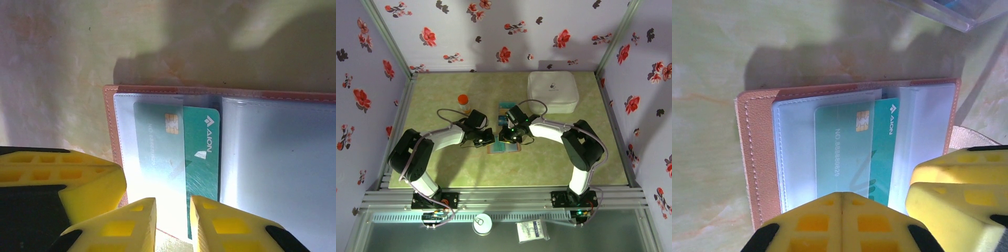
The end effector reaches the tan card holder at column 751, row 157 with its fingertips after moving 1.6 inches to the left, 0.6 inches up and 0.2 inches forward.
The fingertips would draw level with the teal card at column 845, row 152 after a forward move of 0.8 inches.
